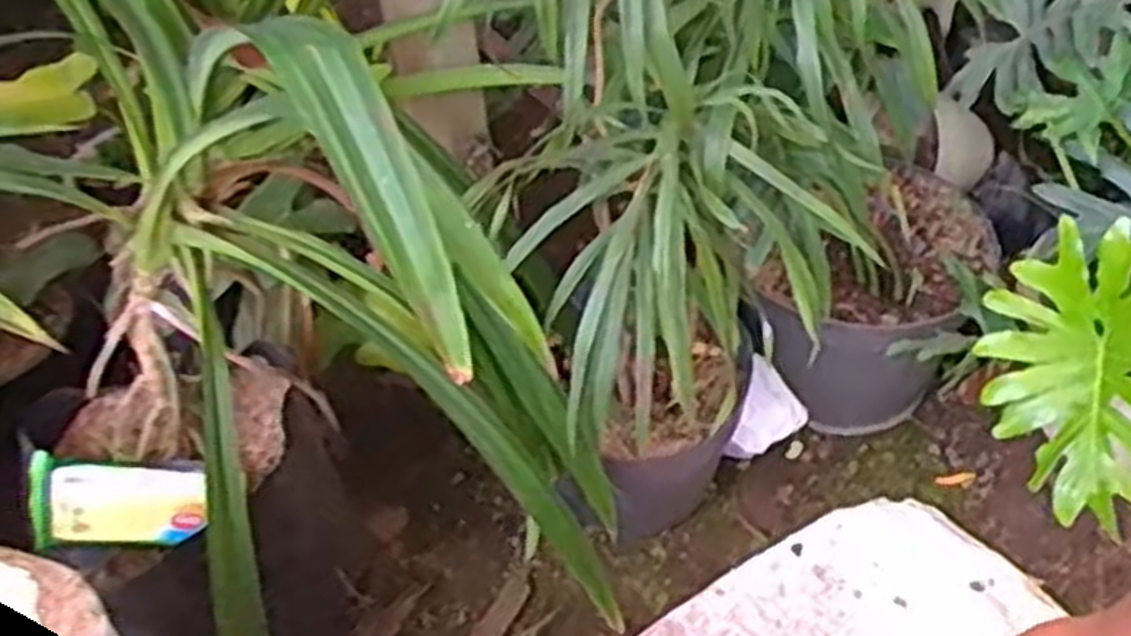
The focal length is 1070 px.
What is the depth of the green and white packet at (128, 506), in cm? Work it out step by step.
Edges: (28, 500), (206, 495)
Physical size ≈ 12.8 cm
Apparent size = √((206 - 28)² + (500 - 495)²) = 178 px
Depth = focal length · physical size / apparent size = 1070 · 12.8 / 178 = 76.9 cm
